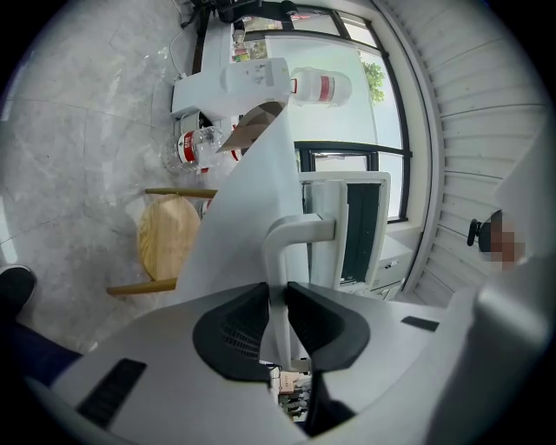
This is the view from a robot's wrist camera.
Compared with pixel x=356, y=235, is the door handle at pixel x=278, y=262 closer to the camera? yes
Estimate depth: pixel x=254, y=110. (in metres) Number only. 0.205
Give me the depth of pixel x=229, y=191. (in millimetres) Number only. 101
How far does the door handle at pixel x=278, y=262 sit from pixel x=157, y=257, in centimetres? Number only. 49.6
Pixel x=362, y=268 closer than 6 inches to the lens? no
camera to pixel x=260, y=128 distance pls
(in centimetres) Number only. 26.9
